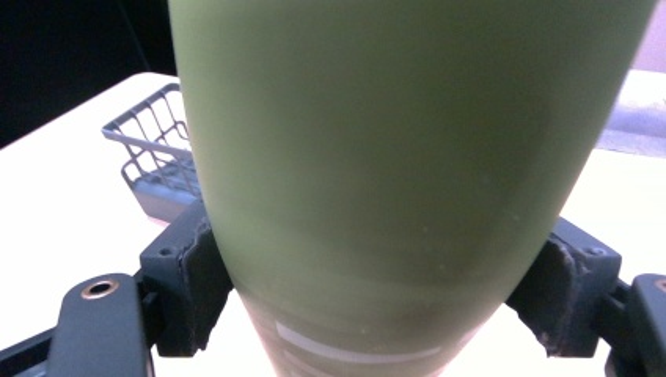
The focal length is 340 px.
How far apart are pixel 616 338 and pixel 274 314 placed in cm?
6.6

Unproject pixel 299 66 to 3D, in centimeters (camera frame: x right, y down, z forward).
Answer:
(-0.4, -1.3, 3.7)

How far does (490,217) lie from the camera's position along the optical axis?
0.155 ft

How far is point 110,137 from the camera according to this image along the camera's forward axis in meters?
0.279

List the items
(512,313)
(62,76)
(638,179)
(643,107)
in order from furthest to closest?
(643,107)
(62,76)
(638,179)
(512,313)

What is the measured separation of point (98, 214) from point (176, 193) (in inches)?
4.34

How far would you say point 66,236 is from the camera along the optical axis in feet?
1.091

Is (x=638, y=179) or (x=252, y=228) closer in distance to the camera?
(x=252, y=228)

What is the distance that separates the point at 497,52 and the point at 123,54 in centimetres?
154.9

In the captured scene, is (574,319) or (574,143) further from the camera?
(574,319)

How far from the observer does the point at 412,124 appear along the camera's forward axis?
0.038m

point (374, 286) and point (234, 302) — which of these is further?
point (234, 302)

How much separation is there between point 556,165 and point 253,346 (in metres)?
0.252

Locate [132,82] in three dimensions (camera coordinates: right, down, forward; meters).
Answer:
(-0.339, -0.179, 0.576)

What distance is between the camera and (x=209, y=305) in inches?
3.05

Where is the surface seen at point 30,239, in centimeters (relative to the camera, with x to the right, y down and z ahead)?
(-29.5, 5.0, 33.1)

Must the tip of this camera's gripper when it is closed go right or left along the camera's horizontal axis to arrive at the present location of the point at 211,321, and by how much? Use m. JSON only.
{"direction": "left", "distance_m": 0.037}

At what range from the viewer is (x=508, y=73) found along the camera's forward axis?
35 mm

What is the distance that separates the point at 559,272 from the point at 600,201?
0.349 meters

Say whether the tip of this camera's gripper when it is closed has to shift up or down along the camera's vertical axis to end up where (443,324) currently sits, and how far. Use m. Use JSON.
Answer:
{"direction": "down", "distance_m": 0.018}

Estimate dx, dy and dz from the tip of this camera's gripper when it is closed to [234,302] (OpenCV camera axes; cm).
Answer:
(-8.8, 8.6, 16.5)

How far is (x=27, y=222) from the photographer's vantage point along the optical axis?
34.8cm

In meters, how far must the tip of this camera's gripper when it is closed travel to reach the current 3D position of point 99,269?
0.296

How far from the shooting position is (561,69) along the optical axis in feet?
0.119

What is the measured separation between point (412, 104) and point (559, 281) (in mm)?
59

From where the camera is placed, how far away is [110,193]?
0.375 meters

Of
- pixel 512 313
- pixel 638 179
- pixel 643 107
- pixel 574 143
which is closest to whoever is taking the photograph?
pixel 574 143
